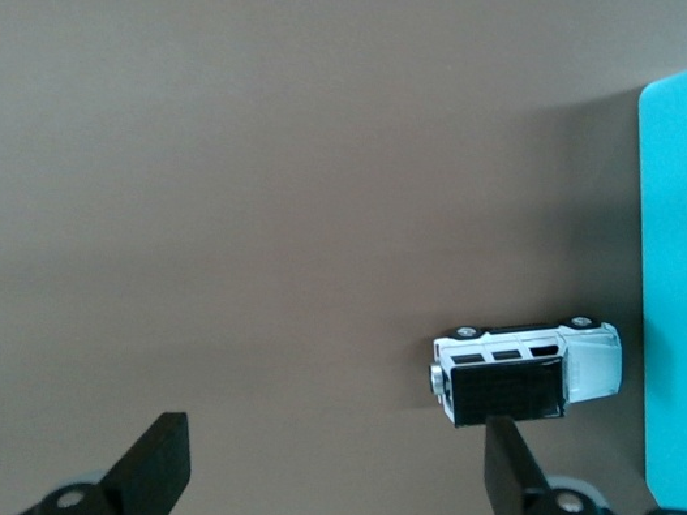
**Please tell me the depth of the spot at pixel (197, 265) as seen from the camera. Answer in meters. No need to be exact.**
around 0.36 meters

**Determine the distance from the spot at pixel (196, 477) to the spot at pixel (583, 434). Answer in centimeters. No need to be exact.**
around 30 centimeters

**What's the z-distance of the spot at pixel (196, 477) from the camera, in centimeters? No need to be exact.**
around 40 centimeters

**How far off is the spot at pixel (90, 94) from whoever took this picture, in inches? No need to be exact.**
around 13 inches

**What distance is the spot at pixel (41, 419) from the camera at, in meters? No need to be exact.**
around 0.40 meters

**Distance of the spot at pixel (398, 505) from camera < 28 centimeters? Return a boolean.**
false

